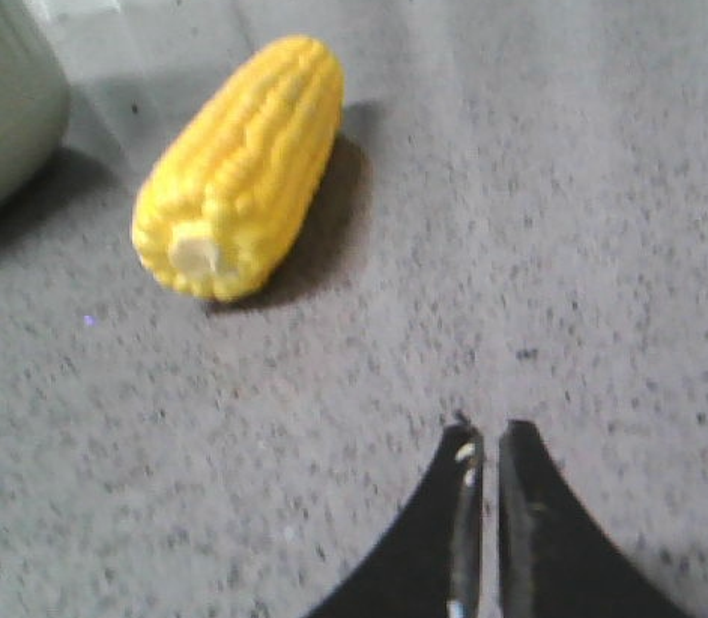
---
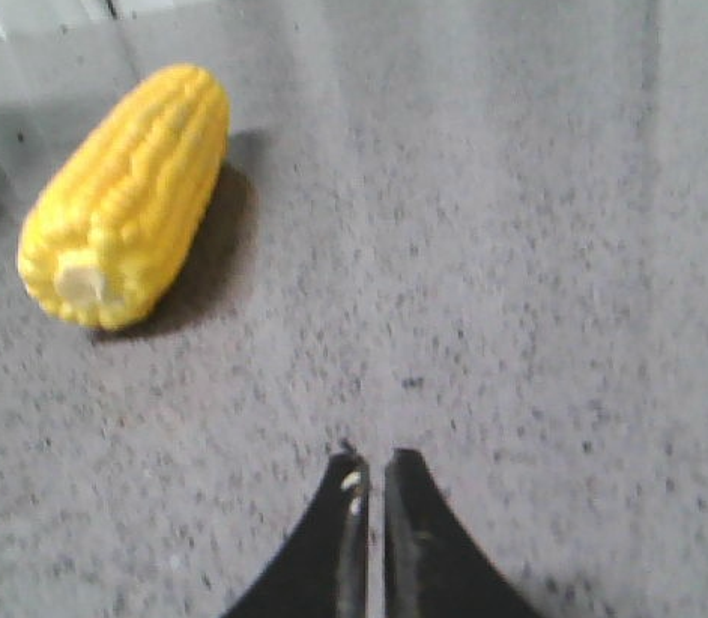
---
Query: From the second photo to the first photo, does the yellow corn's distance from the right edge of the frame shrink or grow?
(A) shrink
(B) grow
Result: (A)
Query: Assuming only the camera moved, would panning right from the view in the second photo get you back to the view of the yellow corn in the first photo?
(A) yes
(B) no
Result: (B)
